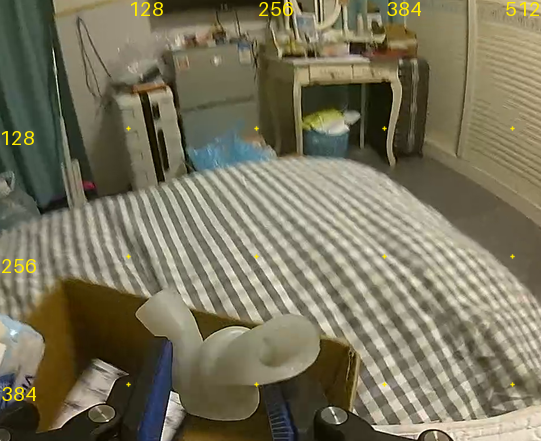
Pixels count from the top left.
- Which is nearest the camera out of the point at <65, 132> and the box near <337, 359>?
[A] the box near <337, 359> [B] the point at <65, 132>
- A
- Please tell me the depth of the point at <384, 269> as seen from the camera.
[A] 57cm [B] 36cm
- B
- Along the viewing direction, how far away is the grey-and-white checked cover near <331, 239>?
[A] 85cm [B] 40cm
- B
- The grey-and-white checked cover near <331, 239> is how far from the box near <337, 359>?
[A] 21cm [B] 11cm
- A
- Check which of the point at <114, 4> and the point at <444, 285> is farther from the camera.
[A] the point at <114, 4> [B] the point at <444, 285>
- A
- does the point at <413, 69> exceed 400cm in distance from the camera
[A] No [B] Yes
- A
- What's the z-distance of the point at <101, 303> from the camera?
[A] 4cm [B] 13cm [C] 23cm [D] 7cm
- C
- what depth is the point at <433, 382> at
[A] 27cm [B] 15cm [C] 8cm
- A
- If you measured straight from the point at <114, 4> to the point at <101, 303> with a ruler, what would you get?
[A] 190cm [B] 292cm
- A
